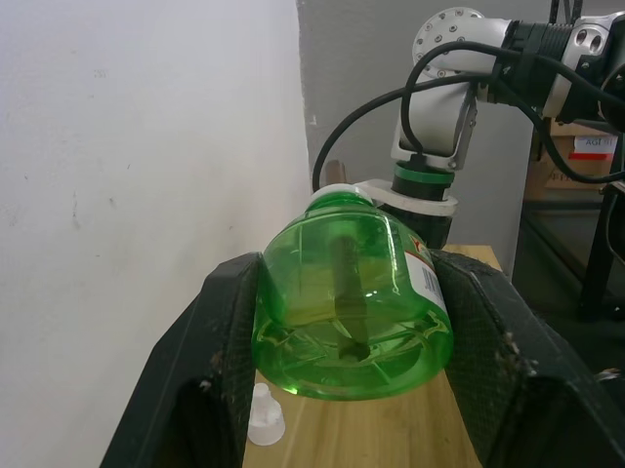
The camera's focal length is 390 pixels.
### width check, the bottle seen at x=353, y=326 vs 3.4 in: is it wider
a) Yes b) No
b) No

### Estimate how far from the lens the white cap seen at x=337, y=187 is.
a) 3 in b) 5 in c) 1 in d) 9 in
b) 5 in

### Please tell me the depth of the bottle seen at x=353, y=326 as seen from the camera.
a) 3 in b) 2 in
a) 3 in

